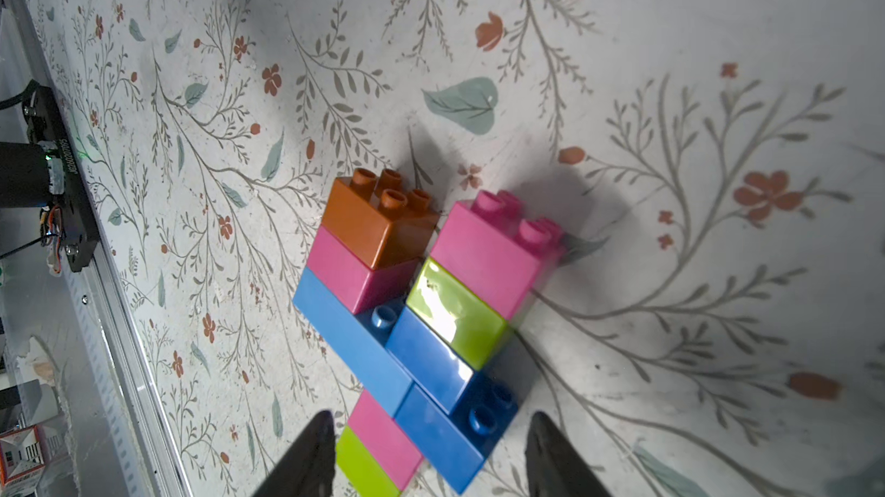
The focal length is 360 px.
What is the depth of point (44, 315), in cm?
47.8
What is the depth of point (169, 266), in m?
0.282
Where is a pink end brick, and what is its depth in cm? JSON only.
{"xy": [500, 252], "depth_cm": 10.6}
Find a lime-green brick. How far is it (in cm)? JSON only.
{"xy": [454, 313], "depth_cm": 11.6}
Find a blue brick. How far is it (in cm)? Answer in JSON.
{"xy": [356, 340], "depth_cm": 13.9}
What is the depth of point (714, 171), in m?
0.102
